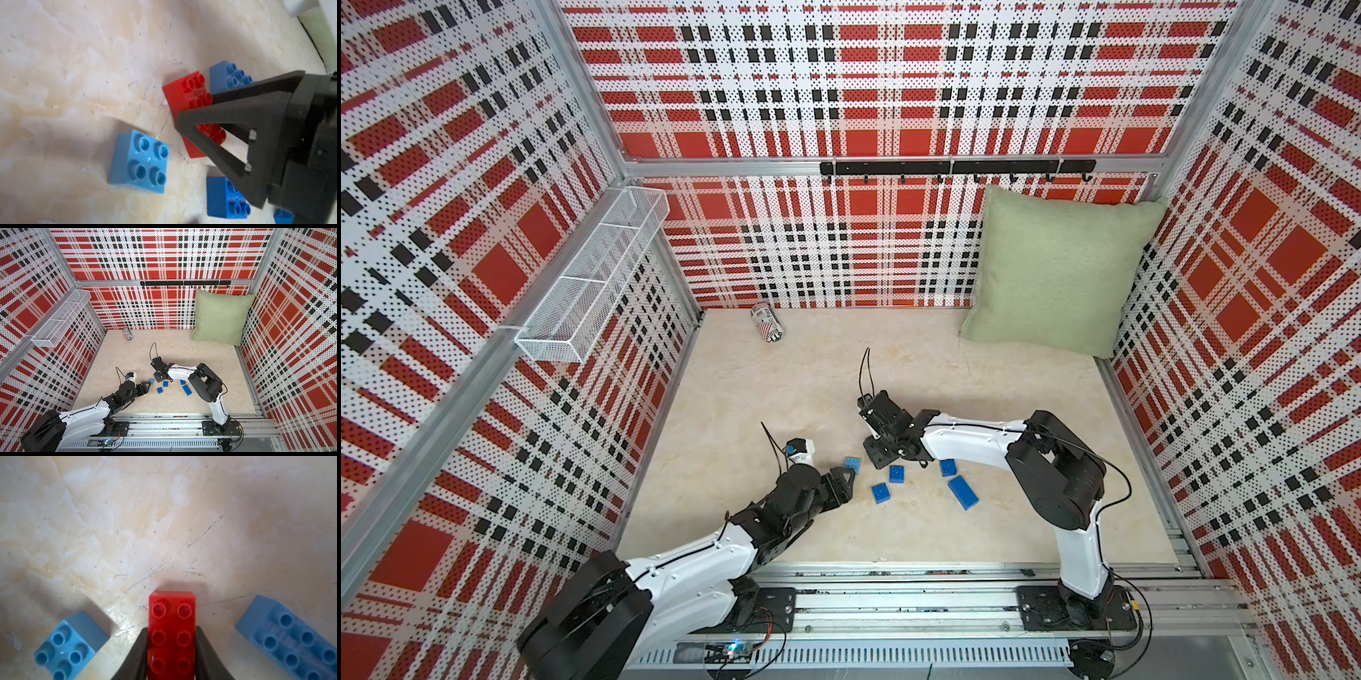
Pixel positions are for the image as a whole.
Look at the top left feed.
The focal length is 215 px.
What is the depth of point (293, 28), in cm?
48.4
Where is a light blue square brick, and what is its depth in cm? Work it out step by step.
Position in the image: (140, 160)
Edges: (112, 155), (167, 165)
Apparent size = sqrt((167 - 112)**2 + (165 - 155)**2) = 56 px
Real size ~ 3.6 cm
Distance from the camera = focal length * real size / apparent size = 215 * 3.6 / 56 = 13.8 cm
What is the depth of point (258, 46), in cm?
33.3
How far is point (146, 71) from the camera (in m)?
0.176
